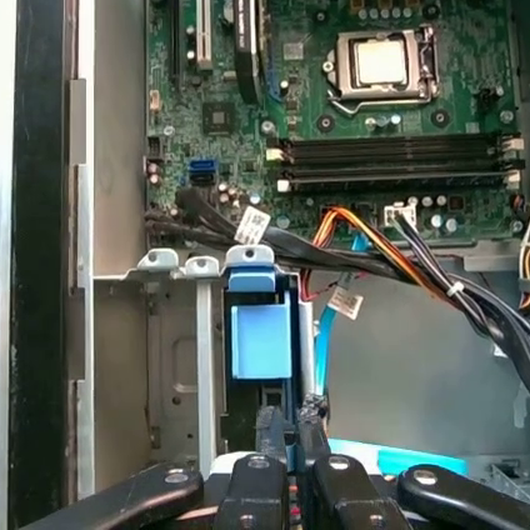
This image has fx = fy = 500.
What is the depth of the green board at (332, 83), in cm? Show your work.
Physical span ~ 24.3 cm
Edge pixels: (150, 83), (513, 83)
Apparent span = 513 - 150 = 363 px
Distance = focal length * physical span / apparent span = 500 * 24.3 / 363 = 33.5 cm
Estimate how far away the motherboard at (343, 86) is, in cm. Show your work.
Physical span ~ 24.4 cm
Edge pixels: (149, 86), (514, 86)
Apparent span = 514 - 149 = 365 px
Distance = focal length * physical span / apparent span = 500 * 24.4 / 365 = 33.4 cm
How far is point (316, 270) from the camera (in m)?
0.279
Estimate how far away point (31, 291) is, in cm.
16.6
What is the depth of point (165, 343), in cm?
33.3
